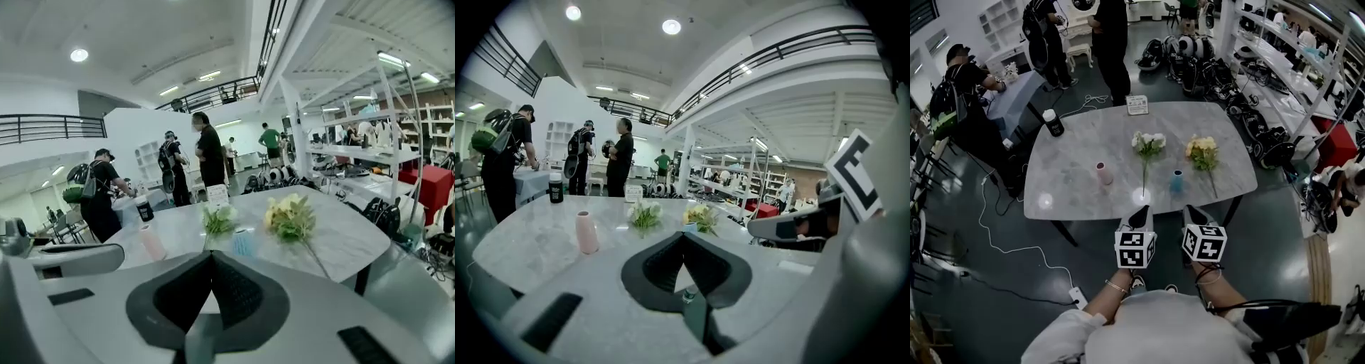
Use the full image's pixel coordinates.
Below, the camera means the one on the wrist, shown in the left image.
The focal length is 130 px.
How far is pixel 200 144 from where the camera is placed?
1.545 metres

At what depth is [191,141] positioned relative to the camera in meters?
3.714

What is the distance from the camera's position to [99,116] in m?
3.355

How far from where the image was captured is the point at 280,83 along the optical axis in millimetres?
2514

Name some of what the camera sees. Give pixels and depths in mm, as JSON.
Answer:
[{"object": "pink vase", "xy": [152, 243], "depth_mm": 365}, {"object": "blue vase", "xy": [244, 243], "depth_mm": 268}]

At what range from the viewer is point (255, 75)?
4337mm

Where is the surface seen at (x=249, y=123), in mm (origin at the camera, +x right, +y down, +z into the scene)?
(925, -2367, 5215)

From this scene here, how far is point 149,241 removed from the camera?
36.1cm

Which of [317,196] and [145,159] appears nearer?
[317,196]

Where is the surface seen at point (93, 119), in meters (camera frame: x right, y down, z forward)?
(-4.546, -2.232, 3.084)

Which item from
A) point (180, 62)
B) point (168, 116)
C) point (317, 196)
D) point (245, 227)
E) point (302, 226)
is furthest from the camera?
point (180, 62)

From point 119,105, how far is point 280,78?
6114mm

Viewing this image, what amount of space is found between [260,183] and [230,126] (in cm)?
328.7

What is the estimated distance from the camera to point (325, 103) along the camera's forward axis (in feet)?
7.021

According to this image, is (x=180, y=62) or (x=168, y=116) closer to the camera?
(x=168, y=116)

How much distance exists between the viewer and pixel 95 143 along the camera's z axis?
10.252 feet

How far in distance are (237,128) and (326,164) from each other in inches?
153.68

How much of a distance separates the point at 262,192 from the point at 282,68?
2887mm
